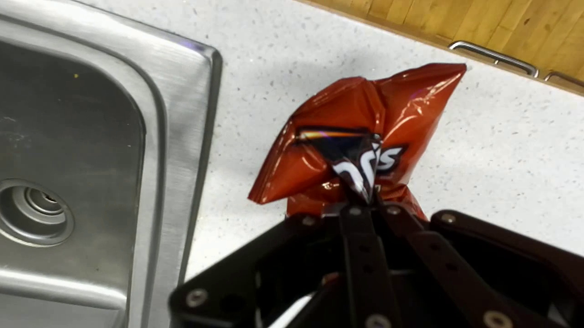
What's the depth to the counter near (255, 91) (m)? Answer: The range from the camera to the counter near (255, 91) is 0.239 meters.
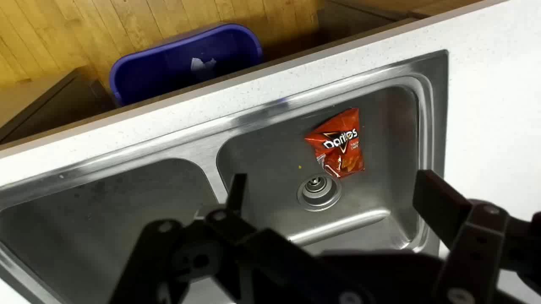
What's the depth to the counter near (494, 139) (m)? Answer: The range from the camera to the counter near (494, 139) is 0.588 meters.
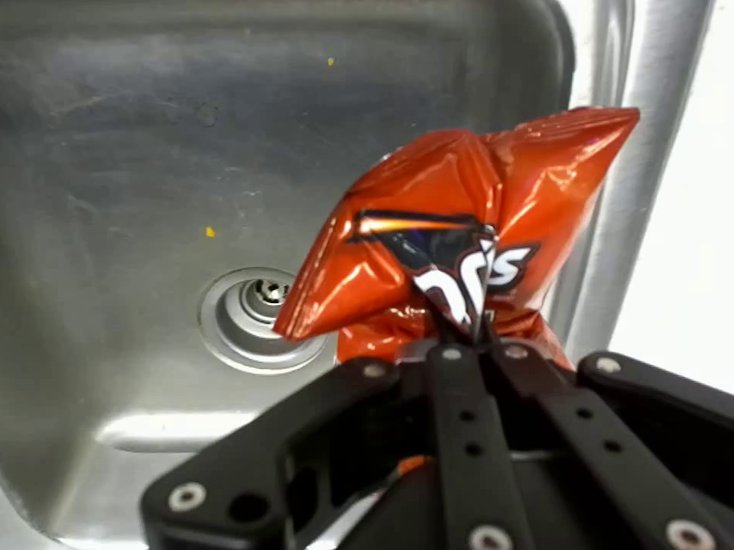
What's the depth to the spot at (76, 75) (m)? Answer: The range from the camera to the spot at (76, 75) is 0.356 meters.
